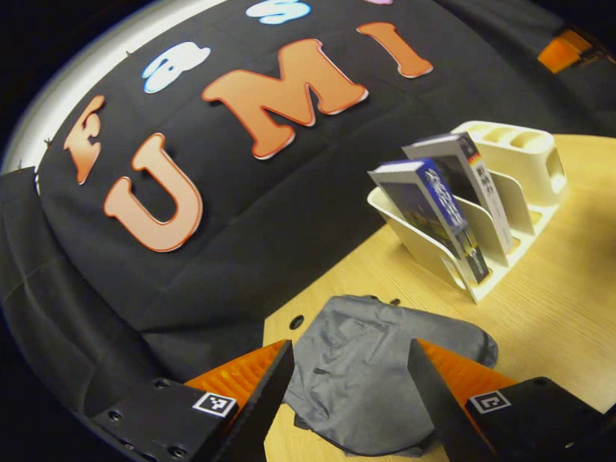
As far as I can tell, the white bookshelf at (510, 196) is 29.1 cm from the camera.
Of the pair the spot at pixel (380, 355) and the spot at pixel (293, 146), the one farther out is the spot at pixel (293, 146).
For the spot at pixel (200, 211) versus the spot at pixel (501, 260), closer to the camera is the spot at pixel (501, 260).
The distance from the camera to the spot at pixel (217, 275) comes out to 68.5 cm.
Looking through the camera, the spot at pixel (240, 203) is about 62.5 cm away.
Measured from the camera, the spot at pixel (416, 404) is 20.6 cm away.
